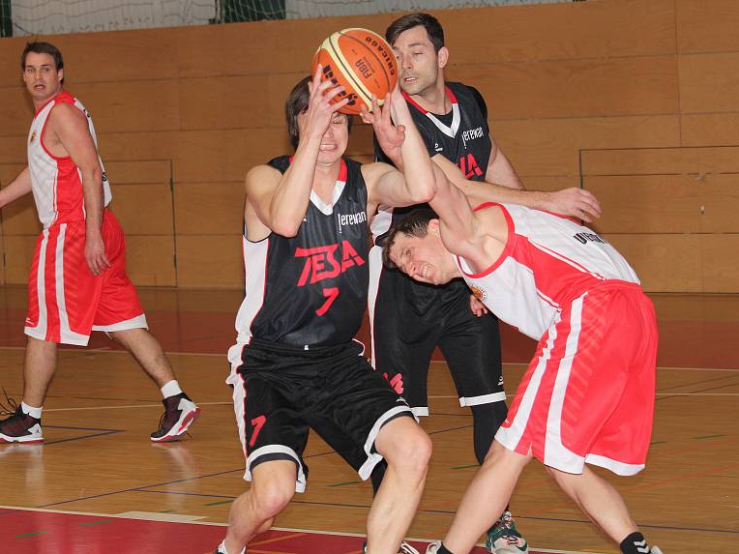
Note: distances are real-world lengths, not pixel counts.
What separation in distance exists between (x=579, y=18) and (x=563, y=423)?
50.6 feet

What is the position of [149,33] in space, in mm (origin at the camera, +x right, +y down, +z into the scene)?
(-2560, -2835, 24702)

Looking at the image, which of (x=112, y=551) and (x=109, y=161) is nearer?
(x=112, y=551)

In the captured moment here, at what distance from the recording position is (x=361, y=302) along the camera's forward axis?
23.4ft

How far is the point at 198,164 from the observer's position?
2457 centimetres

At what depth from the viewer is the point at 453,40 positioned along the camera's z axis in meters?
22.2

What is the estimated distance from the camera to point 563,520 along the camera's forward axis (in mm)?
8111

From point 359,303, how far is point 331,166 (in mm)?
473

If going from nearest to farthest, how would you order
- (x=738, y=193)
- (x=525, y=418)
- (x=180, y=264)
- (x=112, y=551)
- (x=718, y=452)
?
(x=525, y=418)
(x=112, y=551)
(x=718, y=452)
(x=738, y=193)
(x=180, y=264)

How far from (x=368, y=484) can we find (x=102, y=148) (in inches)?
658

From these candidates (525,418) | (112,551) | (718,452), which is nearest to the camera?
(525,418)

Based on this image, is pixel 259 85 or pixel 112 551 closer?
pixel 112 551

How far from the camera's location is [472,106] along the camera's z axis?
8812mm

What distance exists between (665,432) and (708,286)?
33.2ft

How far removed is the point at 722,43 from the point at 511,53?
96.6 inches

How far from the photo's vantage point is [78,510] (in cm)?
865

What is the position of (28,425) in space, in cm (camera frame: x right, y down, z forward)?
(-178, 78, 1109)

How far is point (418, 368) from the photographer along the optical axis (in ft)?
27.3

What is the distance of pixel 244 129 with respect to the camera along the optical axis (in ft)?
79.3

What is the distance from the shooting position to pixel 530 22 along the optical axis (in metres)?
21.7

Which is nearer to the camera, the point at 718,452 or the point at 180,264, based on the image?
the point at 718,452

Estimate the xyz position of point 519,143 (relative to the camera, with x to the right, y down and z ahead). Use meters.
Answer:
(1.55, -1.37, 21.85)

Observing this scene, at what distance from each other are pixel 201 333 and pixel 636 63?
5.60 metres
